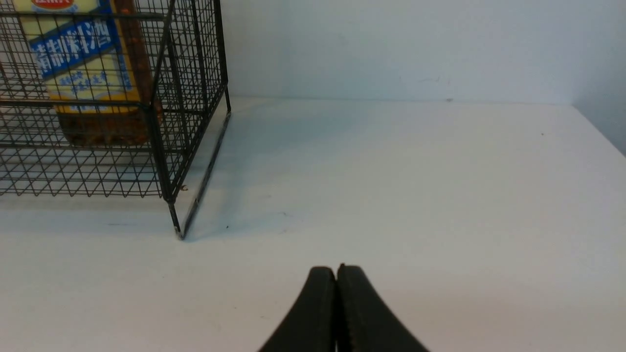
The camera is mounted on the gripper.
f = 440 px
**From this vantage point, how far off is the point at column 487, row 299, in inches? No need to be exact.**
13 inches or so.

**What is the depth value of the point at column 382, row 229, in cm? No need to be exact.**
39 centimeters or so.

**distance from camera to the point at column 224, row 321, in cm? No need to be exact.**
Approximately 31 centimeters.

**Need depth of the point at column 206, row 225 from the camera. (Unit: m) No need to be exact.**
0.39 meters.

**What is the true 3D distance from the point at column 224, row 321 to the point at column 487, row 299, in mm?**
Straight line: 190 millimeters.

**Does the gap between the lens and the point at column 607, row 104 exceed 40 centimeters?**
yes

